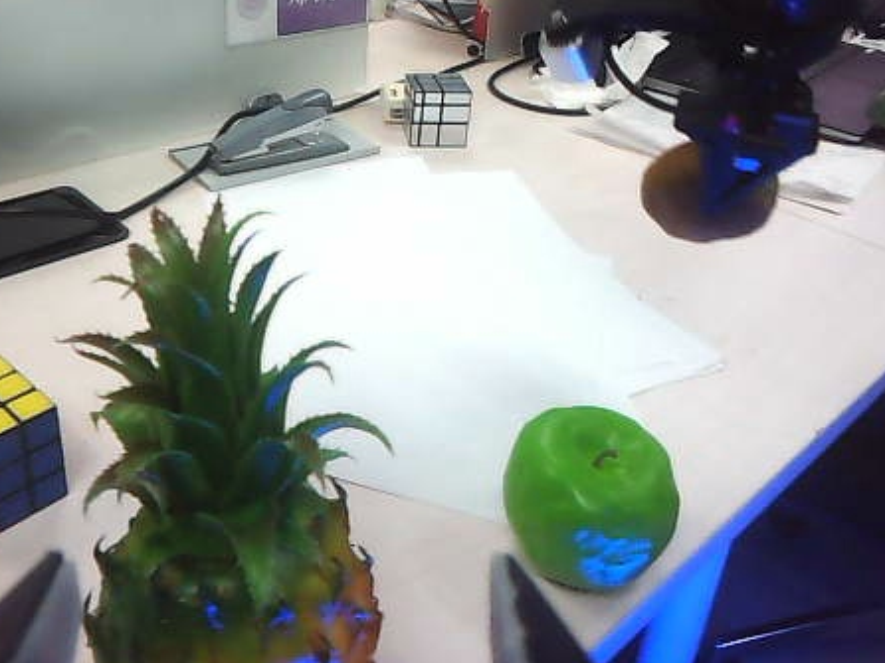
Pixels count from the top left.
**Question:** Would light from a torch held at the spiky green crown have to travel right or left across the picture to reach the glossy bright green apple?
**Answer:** Right

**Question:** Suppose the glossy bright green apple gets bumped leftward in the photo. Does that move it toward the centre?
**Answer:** Yes

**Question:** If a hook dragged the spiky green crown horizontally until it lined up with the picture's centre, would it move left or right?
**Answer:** Right

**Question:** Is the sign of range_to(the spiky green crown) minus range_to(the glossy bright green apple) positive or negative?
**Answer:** Negative

